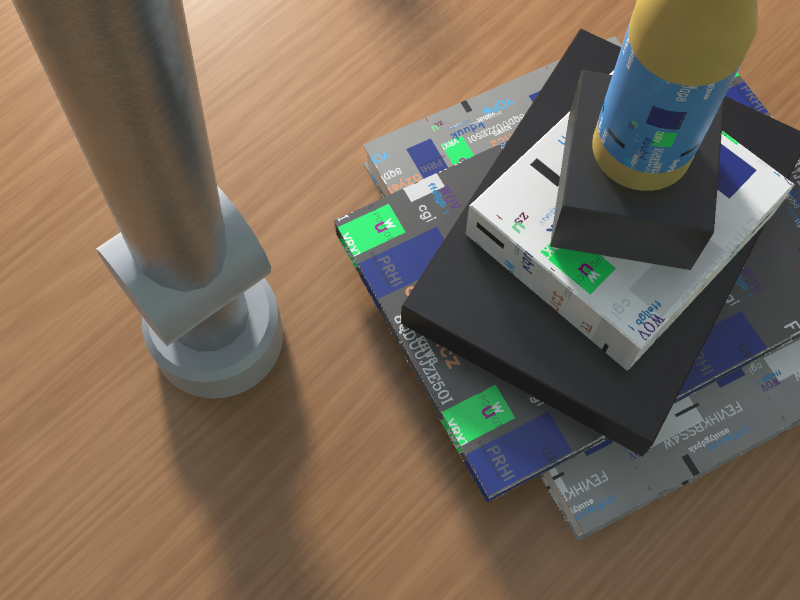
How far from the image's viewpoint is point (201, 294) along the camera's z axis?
0.452m

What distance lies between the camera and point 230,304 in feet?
1.611

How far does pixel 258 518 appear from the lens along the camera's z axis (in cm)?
52.4

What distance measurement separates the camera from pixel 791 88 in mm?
626

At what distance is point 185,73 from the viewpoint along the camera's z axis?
29.3 centimetres

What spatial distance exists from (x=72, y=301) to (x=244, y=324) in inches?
4.41

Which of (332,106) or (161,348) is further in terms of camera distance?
(332,106)

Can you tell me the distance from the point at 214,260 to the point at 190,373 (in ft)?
0.342

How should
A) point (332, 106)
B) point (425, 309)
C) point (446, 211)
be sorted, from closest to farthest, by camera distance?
1. point (425, 309)
2. point (446, 211)
3. point (332, 106)

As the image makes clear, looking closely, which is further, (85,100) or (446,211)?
(446,211)

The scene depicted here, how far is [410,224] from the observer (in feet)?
1.798

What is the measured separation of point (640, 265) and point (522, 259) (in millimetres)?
54

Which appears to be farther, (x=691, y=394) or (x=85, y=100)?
(x=691, y=394)

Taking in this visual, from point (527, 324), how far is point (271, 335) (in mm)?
130

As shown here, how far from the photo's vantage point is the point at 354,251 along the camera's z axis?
54.2 cm

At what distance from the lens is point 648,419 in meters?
0.482

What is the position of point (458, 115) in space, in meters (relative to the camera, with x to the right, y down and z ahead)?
(0.033, -0.105, 0.592)

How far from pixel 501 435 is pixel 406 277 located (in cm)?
9.6

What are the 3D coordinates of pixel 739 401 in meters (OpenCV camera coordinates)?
(0.172, 0.051, 0.526)

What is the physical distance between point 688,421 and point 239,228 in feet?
0.801

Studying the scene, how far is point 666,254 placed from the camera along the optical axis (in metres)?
0.467

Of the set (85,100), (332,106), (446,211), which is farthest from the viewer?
(332,106)

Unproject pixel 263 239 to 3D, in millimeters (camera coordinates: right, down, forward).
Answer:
(-77, -34, 585)
